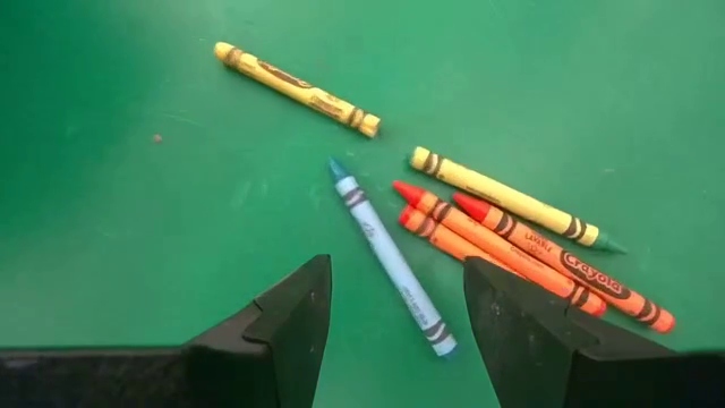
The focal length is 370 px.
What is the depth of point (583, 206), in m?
0.15
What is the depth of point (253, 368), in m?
0.05
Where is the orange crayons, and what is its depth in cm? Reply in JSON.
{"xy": [515, 255], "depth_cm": 13.9}
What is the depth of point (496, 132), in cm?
15.3
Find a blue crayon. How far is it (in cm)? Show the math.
Location: (391, 260)
Edges: (329, 160), (449, 353)
Size in the image = sqrt((449 - 329)^2 + (353 - 160)^2) = 227 px
Physical size: about 8.9 cm
Depth = focal length * physical size / size in the image = 370 * 8.9 / 227 = 14.5 cm
